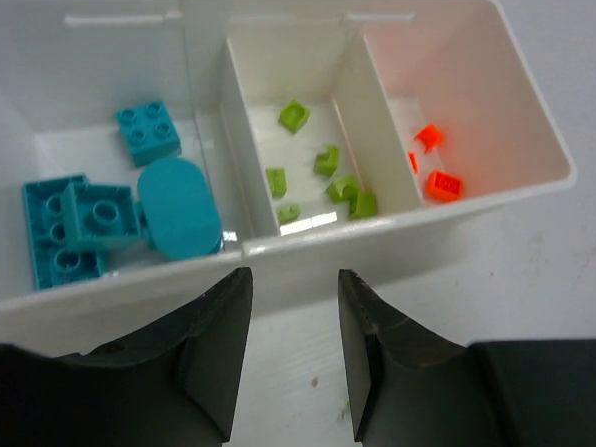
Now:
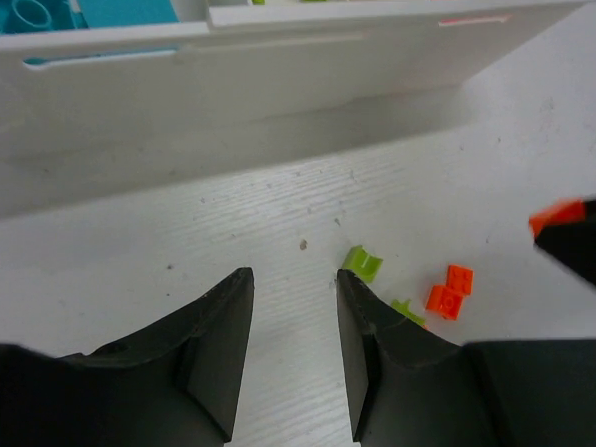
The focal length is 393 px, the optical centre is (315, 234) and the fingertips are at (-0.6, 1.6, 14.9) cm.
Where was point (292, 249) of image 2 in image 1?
[305, 385]
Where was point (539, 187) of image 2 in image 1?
[531, 316]
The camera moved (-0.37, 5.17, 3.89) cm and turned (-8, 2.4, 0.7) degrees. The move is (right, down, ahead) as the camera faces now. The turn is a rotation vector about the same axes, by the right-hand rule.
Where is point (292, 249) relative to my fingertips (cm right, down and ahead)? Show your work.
Match in image 1: (305, 385)
Lens distortion: small
Corrected for the turn = (305, 385) rotated by (8, -2.4, -0.7) degrees = (291, 325)
Shift in y = 325 − 249 = 76 px
Pixels from centre = 325 − 234 = 91 px
Depth = (focal length × move down − pixels from centre × move ahead) / shift = (393 × 5.17 − 91 × 3.89) / 76 = (2031.81 − 353.99) / 76 = 1677.82 / 76 = 22.1 cm
Right of the camera = (x − centre x) × depth / focal length = (292 − 315) × 22.1 / 393 = -1.3 cm
Down from the camera = (y − centre y) × depth / focal length = (249 − 234) × 22.1 / 393 = 0.8 cm
Offset = (right, down, depth) − fingertips = (-1.3, 0.8, 22.1) − (-0.6, 1.6, 14.9) = (-0.7, -0.8, 7.2) cm
Would closing now pinch that exact spot? no
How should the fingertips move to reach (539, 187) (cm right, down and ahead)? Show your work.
Match in image 1: (531, 316)
Lens distortion: small
Corrected for the turn = (531, 316) rotated by (8, -2.4, -0.7) degrees = (507, 256)
Shift in y = 256 − 187 = 69 px
Pixels from centre = 256 − 234 = 22 px
Depth = (focal length × move down − pixels from centre × move ahead) / shift = (393 × 5.17 − 22 × 3.89) / 69 = (2031.81 − 85.58) / 69 = 1946.23 / 69 = 28.2 cm
Right of the camera ≈ 16.3 cm
Down from the camera ≈ -3.4 cm
Offset = (right, down, depth) − fingertips = (16.3, -3.4, 28.2) − (-0.6, 1.6, 14.9) = (16.9, -5.0, 13.3) cm
Would closing now pinch that exact spot? no
